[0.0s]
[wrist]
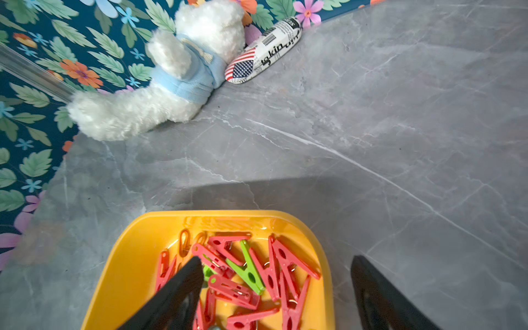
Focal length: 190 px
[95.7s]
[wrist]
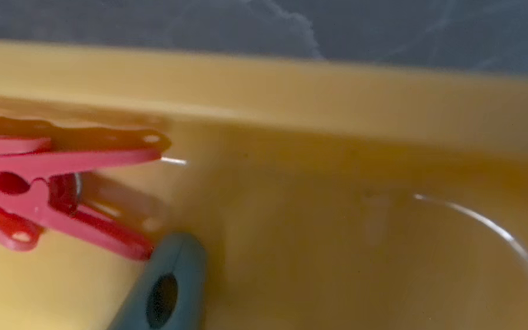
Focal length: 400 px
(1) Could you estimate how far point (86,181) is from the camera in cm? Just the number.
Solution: 10.3
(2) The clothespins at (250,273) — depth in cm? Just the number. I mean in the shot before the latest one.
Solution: 20.3
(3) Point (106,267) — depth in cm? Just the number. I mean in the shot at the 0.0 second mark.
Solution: 20.6
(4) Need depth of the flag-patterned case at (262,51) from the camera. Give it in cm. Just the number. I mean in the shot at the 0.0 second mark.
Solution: 31.8
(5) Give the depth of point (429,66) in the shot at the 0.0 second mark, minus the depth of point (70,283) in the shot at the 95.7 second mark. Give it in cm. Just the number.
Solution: 12.8
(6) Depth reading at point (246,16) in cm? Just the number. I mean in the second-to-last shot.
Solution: 37.0
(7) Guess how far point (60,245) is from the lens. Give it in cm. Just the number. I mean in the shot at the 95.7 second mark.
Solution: 10.6
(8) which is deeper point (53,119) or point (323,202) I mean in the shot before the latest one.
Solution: point (53,119)
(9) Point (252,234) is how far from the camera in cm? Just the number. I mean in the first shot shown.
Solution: 22.4
